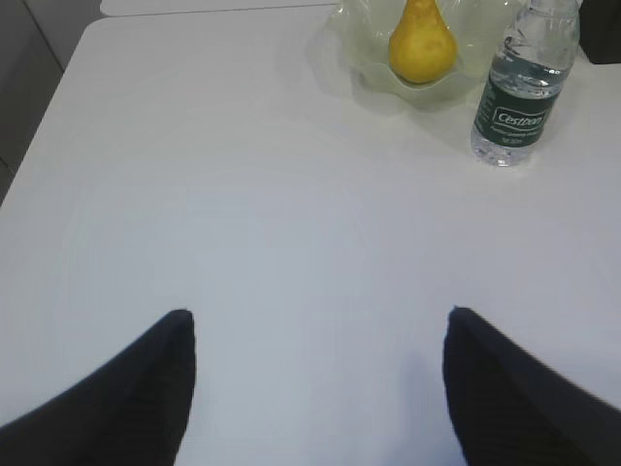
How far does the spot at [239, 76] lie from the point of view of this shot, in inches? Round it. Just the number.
21
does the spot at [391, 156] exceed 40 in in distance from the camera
No
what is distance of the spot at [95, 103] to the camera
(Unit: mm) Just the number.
520
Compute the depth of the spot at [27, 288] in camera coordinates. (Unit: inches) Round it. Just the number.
15
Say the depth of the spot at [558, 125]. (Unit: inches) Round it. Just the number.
18
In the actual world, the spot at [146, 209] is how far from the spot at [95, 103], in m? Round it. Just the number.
0.17
